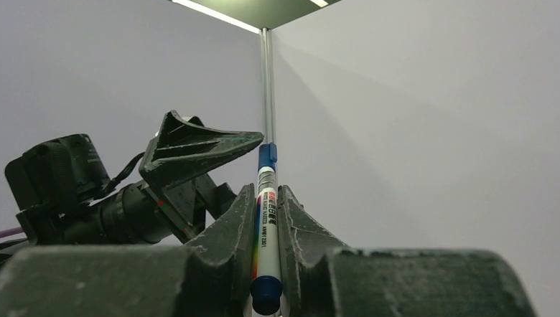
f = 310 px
The range from the camera to the point at 21,36 is 57.5 centimeters.
Straight-line distance, the point at 21,36 to the point at 360,24: 75.9 centimeters.
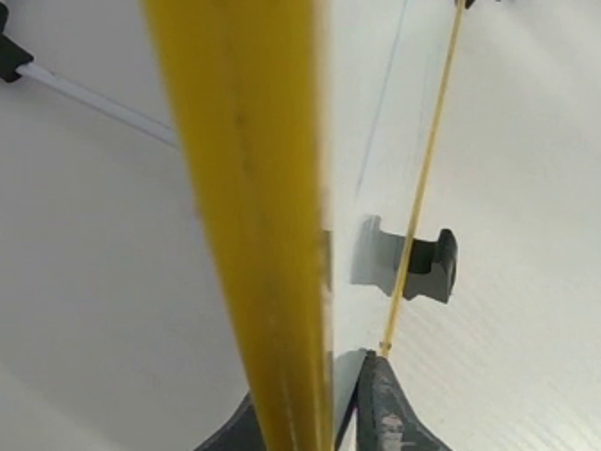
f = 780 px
The range from the camera to the point at 430,303 is 28.3 centimeters.
Straight-line distance, the point at 532,423 to the point at 430,303: 6.4 centimeters.
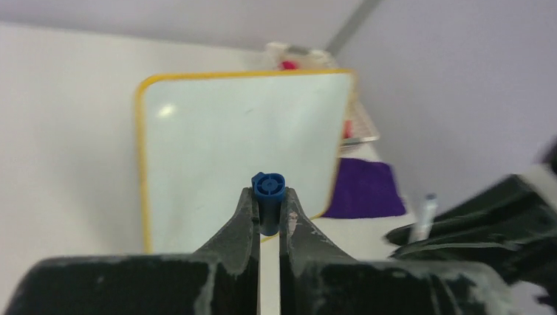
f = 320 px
The range from the camera to the point at 176,66 is 67.4 centimeters.
Straight-line distance, the point at 258,149 to the point at 238,161: 3.5 centimeters.
